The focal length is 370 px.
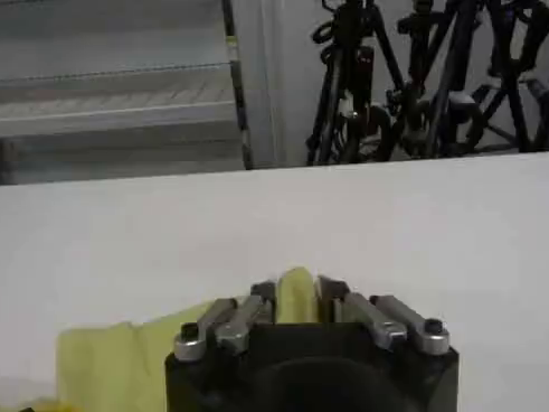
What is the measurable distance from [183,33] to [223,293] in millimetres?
1028

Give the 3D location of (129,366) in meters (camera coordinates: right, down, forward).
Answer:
(-0.076, 0.084, 0.195)

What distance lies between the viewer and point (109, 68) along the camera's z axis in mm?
1132

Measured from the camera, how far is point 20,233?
0.317 metres

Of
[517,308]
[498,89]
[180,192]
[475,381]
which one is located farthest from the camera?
[498,89]

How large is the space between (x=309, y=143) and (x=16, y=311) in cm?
102.0

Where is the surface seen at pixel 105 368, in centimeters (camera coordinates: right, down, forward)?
(-8.9, 8.6, 19.6)

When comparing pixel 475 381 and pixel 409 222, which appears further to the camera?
pixel 409 222

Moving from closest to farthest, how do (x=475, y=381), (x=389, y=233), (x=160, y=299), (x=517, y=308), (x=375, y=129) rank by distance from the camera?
(x=475, y=381) < (x=517, y=308) < (x=160, y=299) < (x=389, y=233) < (x=375, y=129)

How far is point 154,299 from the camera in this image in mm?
235

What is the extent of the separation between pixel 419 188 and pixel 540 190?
9.6cm

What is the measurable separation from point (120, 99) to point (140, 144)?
32.8cm

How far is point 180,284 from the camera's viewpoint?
0.245 meters

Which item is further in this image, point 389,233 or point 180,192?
point 180,192

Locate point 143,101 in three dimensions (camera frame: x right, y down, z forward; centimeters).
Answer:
(-30.1, -24.1, 87.1)

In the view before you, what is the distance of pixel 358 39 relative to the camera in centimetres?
74.9

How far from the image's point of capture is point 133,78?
1052 millimetres

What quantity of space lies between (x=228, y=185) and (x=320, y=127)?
2.660 ft

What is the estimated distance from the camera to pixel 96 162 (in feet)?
4.130

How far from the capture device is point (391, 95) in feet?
2.853

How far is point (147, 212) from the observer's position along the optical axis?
1.068 ft

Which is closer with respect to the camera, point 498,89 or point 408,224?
point 408,224

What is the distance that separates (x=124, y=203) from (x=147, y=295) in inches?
5.12
